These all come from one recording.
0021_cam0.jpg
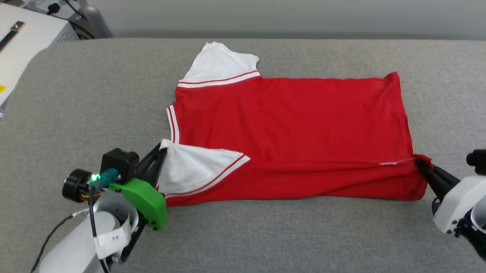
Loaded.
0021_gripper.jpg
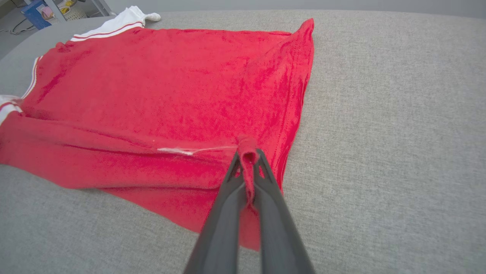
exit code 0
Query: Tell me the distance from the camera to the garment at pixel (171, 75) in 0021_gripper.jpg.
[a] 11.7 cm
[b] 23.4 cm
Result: [b]
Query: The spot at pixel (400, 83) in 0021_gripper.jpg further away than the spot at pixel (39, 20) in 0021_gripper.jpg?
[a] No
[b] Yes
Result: [a]
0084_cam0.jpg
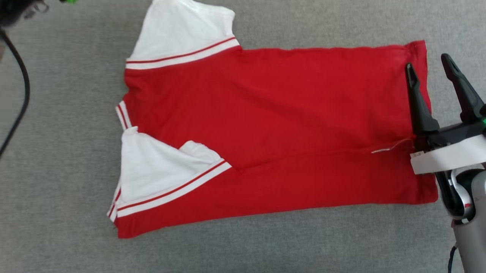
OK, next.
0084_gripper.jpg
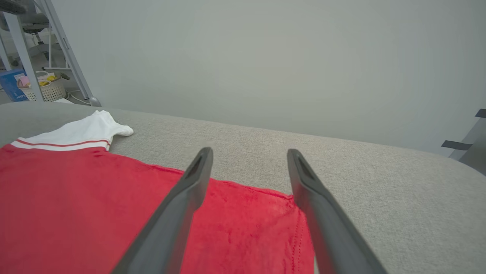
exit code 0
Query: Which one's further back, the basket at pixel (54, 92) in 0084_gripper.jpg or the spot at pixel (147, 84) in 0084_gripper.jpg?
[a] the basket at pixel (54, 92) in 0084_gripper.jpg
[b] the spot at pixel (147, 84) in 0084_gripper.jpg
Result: [a]
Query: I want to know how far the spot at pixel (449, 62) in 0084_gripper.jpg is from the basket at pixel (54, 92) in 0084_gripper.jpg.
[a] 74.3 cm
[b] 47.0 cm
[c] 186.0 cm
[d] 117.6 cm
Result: [c]
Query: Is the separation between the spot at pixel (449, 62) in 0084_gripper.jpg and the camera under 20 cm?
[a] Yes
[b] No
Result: [b]
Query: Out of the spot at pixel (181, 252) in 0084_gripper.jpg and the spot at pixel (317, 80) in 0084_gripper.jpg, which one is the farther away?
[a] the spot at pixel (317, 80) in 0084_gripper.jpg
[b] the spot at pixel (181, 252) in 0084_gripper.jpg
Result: [a]
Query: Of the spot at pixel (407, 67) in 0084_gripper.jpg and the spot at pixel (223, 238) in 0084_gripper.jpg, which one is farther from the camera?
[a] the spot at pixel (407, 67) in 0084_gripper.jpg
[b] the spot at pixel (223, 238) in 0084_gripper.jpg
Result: [a]
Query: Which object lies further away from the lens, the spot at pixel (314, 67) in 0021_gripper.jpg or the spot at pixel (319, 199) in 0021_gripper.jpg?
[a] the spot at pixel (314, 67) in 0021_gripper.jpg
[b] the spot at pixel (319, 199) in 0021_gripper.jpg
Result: [a]
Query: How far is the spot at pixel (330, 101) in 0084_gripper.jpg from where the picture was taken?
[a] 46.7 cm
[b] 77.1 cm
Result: [a]
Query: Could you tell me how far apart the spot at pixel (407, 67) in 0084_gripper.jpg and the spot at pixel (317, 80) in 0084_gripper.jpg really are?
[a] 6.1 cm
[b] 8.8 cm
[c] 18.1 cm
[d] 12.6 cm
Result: [c]
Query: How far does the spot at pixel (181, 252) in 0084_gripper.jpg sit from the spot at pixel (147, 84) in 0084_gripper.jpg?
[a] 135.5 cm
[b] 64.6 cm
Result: [b]
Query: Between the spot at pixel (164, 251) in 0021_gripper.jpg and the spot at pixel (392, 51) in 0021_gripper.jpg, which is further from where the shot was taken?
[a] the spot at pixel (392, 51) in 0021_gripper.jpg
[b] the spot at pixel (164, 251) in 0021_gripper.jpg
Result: [a]
